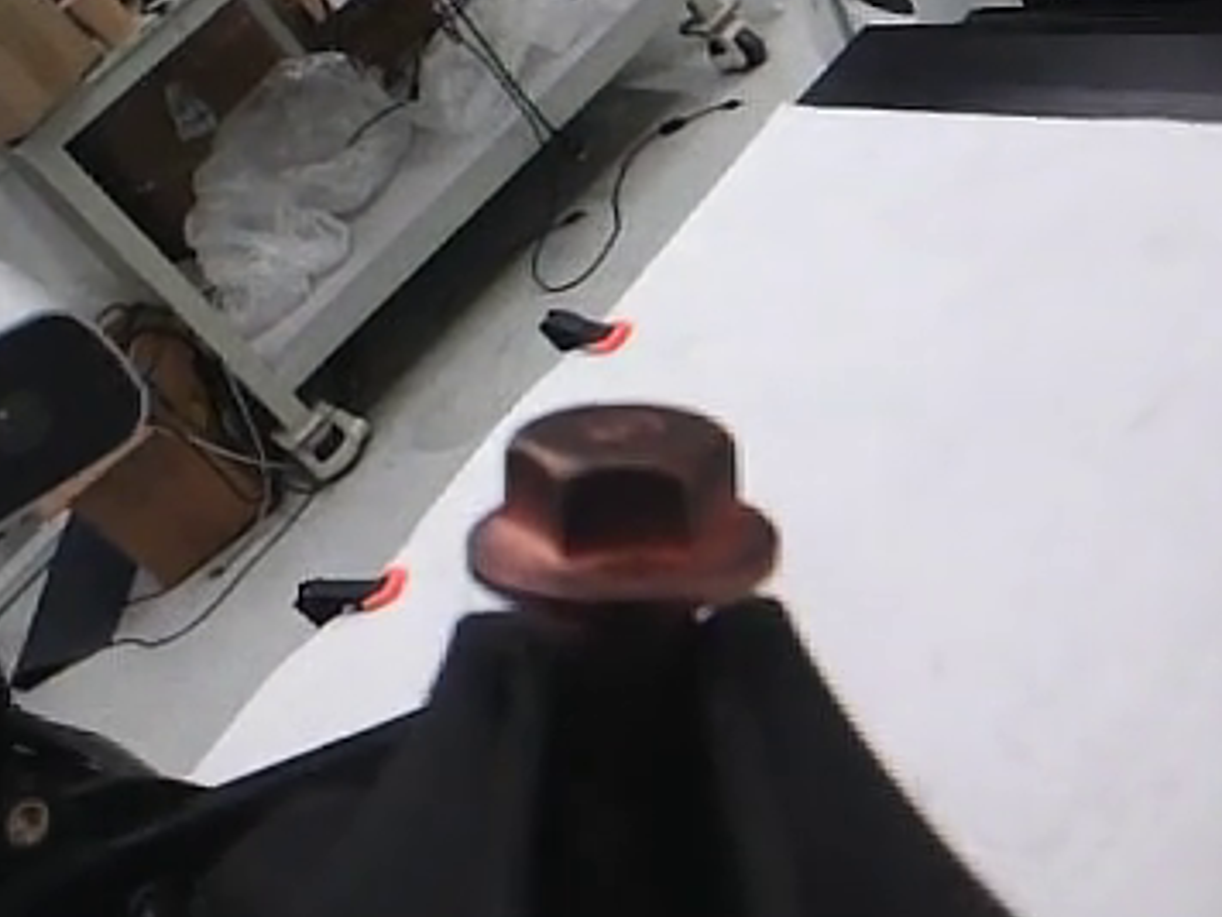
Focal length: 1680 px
> Test: the bolt at column 623, row 513 width greater than 3.6 centimetres? (Y/N)
N.
